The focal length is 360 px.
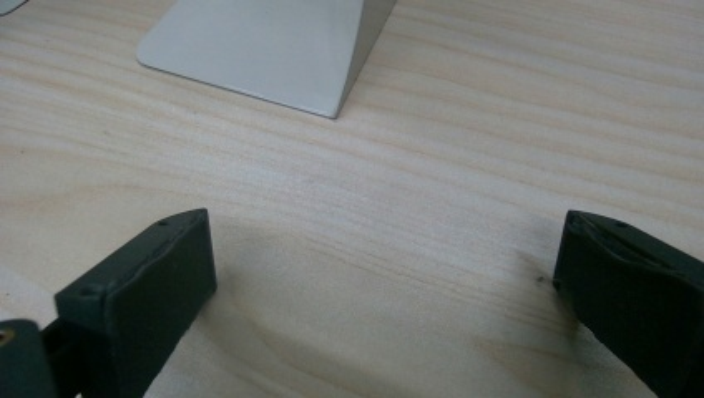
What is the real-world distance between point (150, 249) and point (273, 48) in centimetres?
10.0

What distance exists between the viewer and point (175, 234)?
67mm

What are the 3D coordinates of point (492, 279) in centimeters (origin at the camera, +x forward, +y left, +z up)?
(10.1, -4.0, -2.2)

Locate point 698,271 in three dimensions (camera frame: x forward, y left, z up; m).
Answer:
(0.063, -0.061, -0.012)

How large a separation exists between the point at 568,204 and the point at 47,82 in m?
0.188

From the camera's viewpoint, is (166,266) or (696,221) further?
(696,221)

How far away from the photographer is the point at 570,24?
15.0cm

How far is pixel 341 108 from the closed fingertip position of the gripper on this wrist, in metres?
0.045

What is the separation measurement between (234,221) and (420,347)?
64 mm

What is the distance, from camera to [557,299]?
9.8cm

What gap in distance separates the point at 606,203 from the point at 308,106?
0.334 feet

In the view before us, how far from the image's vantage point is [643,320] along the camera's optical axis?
67mm

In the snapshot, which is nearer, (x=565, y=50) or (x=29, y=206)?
(x=29, y=206)

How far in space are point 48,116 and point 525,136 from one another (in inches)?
6.56

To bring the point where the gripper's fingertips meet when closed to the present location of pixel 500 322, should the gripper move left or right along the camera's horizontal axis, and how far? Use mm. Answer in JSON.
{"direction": "right", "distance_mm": 31}

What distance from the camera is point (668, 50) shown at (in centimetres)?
14.3

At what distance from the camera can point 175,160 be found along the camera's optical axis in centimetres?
11.8

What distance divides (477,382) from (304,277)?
0.169 feet

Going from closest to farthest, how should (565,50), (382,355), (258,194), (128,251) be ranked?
(128,251), (382,355), (258,194), (565,50)

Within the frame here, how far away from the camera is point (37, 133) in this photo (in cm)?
12.3

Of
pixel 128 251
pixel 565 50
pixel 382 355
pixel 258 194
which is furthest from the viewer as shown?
pixel 565 50

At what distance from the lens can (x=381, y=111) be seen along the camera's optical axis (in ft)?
0.420

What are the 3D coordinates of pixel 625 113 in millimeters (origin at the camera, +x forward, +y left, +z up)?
(128, -99, 31)

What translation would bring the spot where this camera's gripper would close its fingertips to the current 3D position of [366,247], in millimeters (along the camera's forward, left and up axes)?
(-7, 5, -6)

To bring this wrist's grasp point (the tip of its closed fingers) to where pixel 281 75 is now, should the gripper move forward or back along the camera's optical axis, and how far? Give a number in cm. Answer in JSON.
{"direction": "forward", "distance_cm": 1.9}

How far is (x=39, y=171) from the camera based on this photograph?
11.6cm

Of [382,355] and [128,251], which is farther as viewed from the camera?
[382,355]
